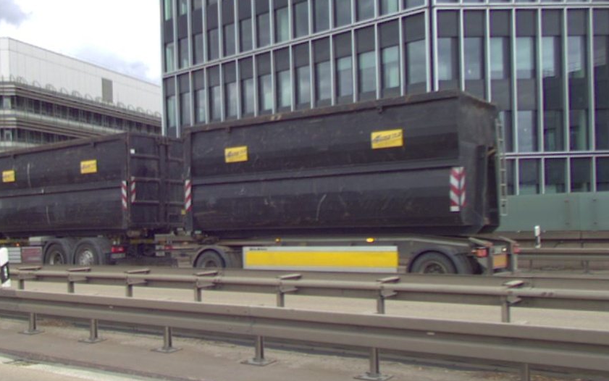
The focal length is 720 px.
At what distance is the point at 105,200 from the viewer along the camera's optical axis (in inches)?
732

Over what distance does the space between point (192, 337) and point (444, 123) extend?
22.8 ft

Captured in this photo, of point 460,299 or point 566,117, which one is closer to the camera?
point 460,299

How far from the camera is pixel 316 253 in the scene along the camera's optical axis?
50.5 feet

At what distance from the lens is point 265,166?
52.4 feet

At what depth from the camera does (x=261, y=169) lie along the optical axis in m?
16.2

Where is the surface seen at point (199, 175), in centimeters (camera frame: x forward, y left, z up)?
(1831, 267, 37)

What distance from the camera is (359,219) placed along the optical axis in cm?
1504

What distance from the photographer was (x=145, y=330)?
9.41 m

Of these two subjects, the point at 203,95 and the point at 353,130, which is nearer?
the point at 353,130

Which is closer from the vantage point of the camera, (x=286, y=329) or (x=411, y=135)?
(x=286, y=329)

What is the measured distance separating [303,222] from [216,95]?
39740 millimetres

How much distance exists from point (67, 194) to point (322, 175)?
8227 millimetres

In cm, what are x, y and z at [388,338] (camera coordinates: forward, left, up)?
(655, -71, -126)

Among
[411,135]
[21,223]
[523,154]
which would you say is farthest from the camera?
[21,223]

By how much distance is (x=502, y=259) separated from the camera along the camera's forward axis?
13510 mm

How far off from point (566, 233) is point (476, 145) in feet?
8.24

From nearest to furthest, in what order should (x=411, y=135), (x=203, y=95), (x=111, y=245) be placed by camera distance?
(x=411, y=135) < (x=111, y=245) < (x=203, y=95)

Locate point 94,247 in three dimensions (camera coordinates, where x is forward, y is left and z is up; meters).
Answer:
(18.80, 5.62, -1.47)

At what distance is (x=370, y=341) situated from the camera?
6.61m

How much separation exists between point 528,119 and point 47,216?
1303cm

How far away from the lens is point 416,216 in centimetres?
1460

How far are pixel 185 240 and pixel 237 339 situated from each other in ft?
34.9
